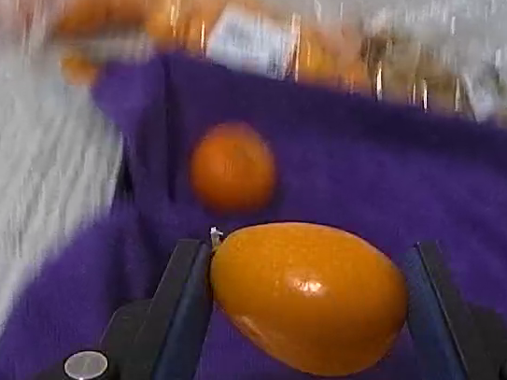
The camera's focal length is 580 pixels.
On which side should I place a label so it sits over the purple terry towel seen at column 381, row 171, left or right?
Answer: Right.
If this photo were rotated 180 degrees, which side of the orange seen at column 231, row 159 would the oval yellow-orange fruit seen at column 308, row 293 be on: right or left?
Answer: Left.
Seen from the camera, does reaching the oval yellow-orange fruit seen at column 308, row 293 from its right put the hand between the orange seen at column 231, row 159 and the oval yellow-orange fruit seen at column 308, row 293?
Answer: No.
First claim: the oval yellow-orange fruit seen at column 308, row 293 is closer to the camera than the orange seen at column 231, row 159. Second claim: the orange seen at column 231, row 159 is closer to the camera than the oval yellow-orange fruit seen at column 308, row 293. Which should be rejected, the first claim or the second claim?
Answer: The second claim.
